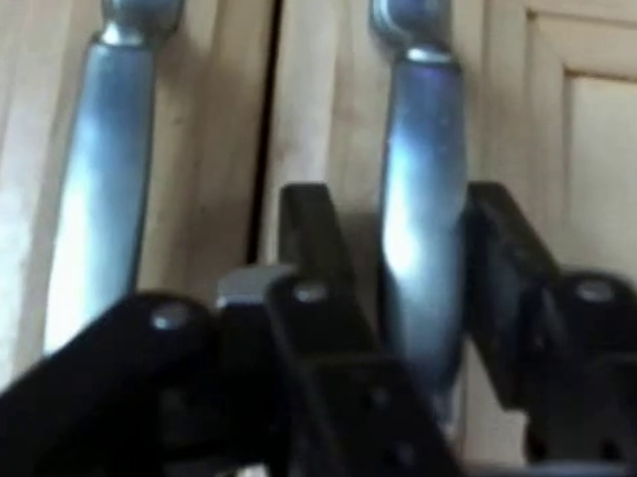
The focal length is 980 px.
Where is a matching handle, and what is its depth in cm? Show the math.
Pixel: (104, 187)
Edges: (72, 131), (151, 145)
Size in the image = sqrt((151 - 72)^2 + (145 - 131)^2) = 80 px
Physical size ≈ 1.3 cm
Depth = focal length * physical size / size in the image = 980 * 1.3 / 80 = 15.9 cm
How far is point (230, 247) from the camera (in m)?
0.18
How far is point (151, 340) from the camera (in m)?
0.12
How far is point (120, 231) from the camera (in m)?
0.15
